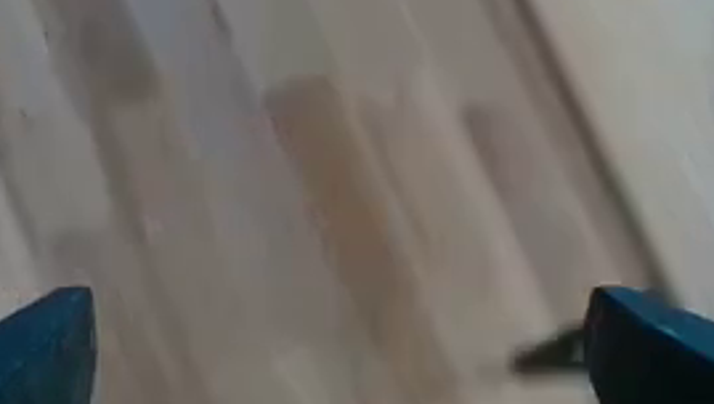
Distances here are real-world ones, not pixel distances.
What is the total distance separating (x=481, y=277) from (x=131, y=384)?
178 millimetres

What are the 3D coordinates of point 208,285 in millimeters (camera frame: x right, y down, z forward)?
(-71, 39, 403)

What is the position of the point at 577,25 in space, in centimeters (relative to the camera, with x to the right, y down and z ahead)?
(7.7, -6.3, 31.1)

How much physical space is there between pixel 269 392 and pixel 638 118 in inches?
8.00

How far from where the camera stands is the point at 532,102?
467 mm

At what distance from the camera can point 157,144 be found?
411 mm

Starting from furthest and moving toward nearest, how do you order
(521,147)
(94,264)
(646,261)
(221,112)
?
(521,147)
(221,112)
(94,264)
(646,261)

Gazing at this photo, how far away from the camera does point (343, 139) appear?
0.44 metres

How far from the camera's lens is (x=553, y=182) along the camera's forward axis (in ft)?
1.51

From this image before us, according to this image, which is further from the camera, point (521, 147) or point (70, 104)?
point (521, 147)

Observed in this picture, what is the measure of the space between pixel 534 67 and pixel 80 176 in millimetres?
245

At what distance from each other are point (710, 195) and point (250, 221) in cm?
20.3

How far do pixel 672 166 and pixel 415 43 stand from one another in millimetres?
183

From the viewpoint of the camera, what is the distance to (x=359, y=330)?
0.42 meters

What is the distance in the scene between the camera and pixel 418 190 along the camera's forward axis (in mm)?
440

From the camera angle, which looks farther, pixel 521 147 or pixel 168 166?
pixel 521 147

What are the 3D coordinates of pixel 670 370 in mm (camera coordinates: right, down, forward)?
(32, 17, 92)

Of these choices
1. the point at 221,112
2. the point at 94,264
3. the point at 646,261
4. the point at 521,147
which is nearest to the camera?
the point at 646,261

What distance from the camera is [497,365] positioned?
1.416 ft

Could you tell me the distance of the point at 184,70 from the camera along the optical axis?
1.386ft

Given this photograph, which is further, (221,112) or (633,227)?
(221,112)

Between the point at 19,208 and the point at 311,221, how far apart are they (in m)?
0.14

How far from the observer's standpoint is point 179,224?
1.332 ft
